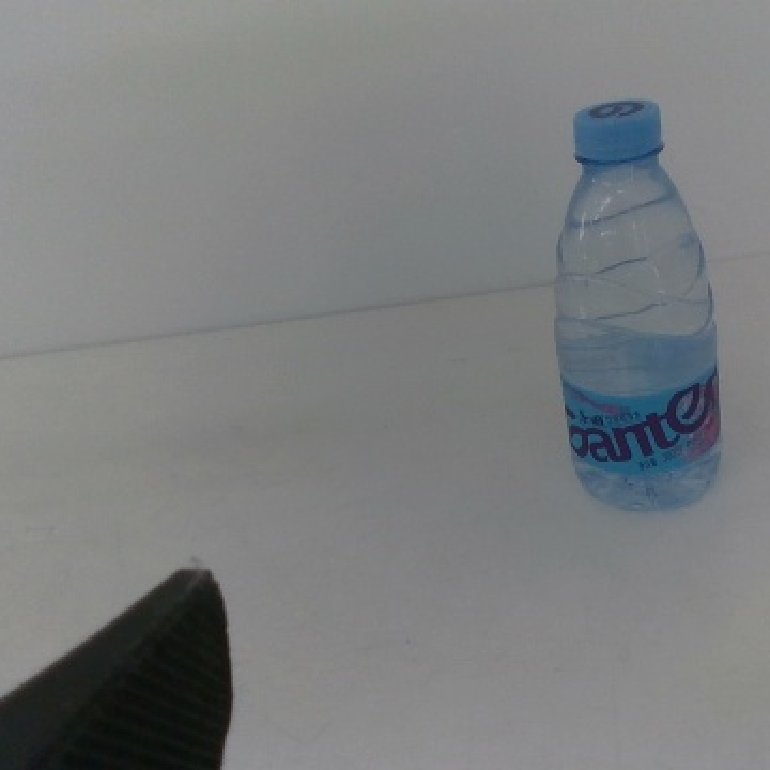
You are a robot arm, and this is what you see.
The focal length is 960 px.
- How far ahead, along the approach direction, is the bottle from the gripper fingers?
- 257 mm.
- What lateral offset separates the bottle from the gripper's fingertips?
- 56 mm to the right.
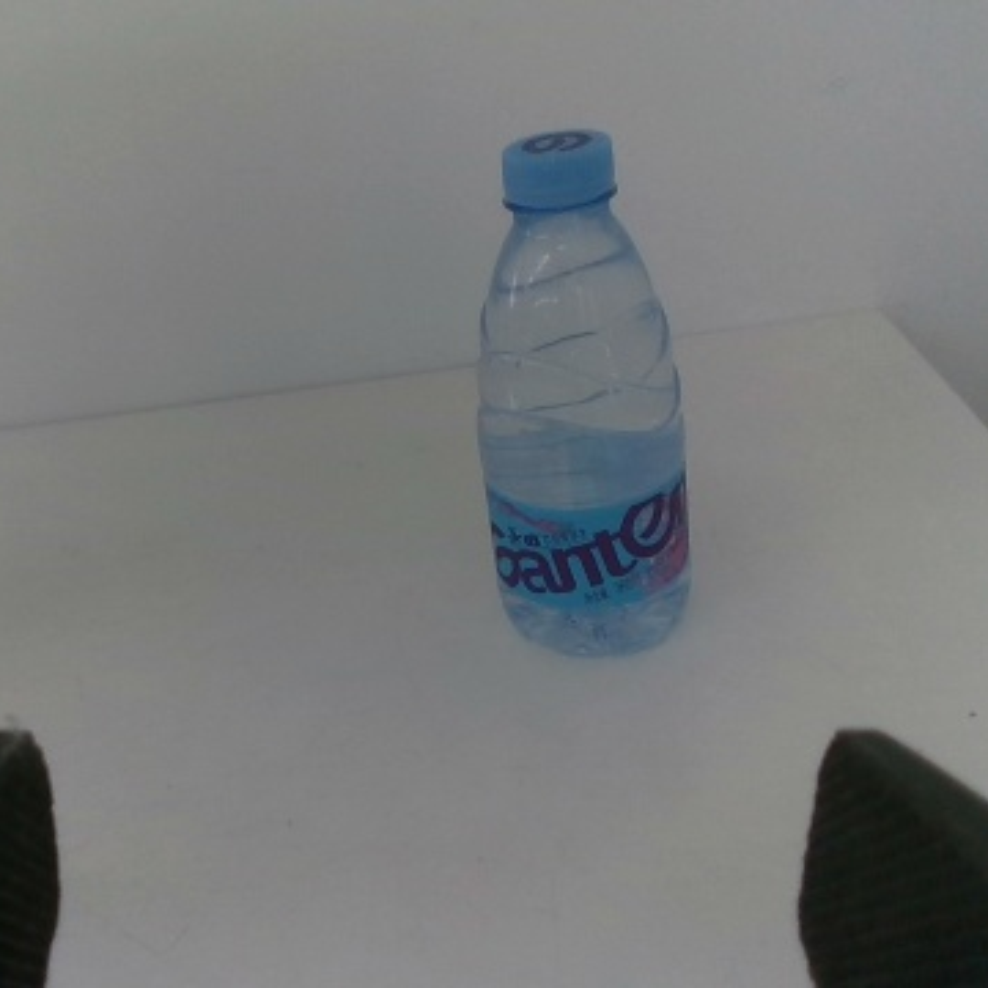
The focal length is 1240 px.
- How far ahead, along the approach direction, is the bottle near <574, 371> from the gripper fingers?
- 258 mm.
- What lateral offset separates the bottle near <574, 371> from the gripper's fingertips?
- 56 mm to the right.
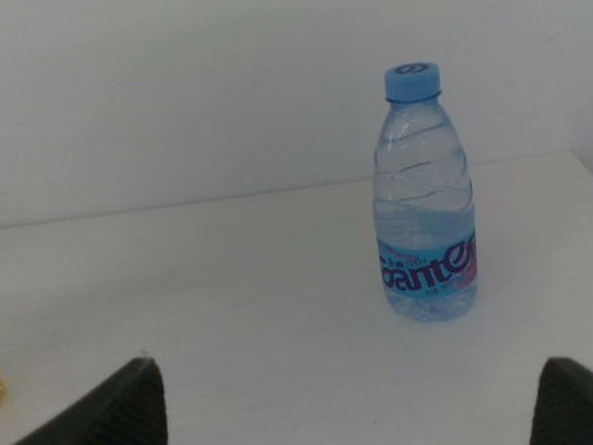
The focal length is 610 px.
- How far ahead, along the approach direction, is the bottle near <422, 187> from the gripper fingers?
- 257 mm.
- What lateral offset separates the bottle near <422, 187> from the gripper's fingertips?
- 57 mm to the right.
